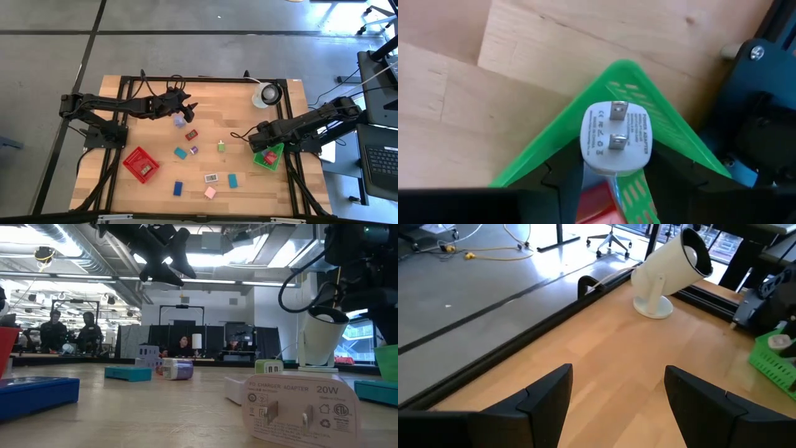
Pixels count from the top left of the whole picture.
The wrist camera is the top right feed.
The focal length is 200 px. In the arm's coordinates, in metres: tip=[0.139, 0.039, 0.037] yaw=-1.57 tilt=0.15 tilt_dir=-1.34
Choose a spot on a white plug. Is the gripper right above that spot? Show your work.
White plug: at (615, 140)
Spot straight below the gripper: (616, 146)
Gap right in the image ~ -0.007 m
Gap up in the image ~ 0.016 m
Image right, in the arm's axes = (cos(yaw), sin(yaw)) = (cos(-1.57), sin(-1.57)) = (0.001, -1.000)
Image up, in the arm's axes = (-sin(yaw), cos(yaw)) = (1.000, 0.001)
Move = gap right * image right + gap up * image up = -0.007 * (0.001, -1.000) + 0.016 * (1.000, 0.001) = (0.016, 0.007) m
Goal = tip + move = (0.139, 0.039) + (0.016, 0.007) = (0.155, 0.046) m
Distance to move = sqrt(0.016**2 + 0.007**2) = 0.017 m
Lined up (within 0.02 m)? 0.017 < 0.02, so yes
